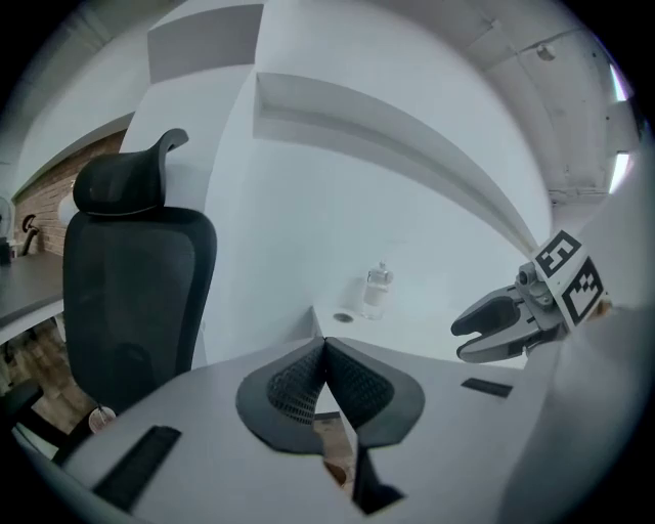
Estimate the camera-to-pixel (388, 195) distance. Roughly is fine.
52 cm.

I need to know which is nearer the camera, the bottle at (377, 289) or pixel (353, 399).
Pixel (353, 399).

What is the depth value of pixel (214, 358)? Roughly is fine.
34 cm.

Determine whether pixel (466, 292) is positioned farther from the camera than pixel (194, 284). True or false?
True.

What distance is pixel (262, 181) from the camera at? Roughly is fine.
43 cm.

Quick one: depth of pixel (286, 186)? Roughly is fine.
45 cm.

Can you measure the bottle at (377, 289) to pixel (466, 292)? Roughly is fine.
73 cm.

